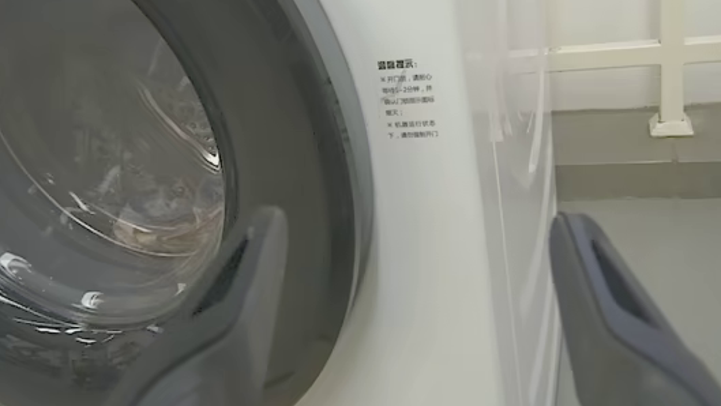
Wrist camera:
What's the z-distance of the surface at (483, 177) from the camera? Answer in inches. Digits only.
14.8

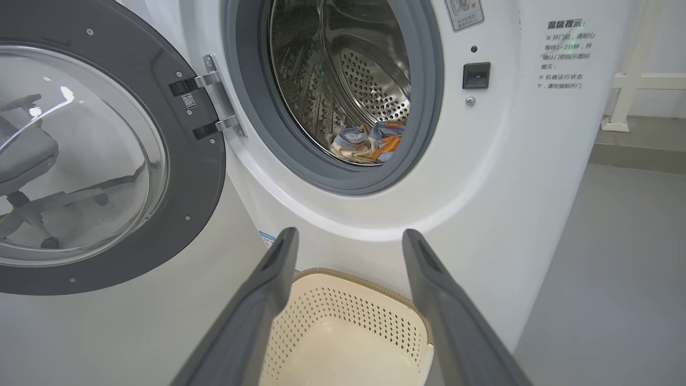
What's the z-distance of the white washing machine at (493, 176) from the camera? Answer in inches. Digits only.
10.1

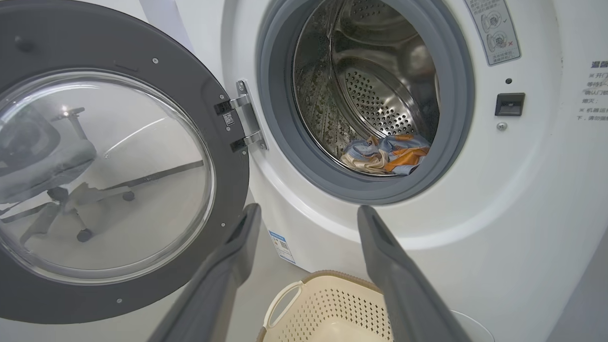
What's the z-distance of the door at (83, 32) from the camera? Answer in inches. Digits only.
12.3

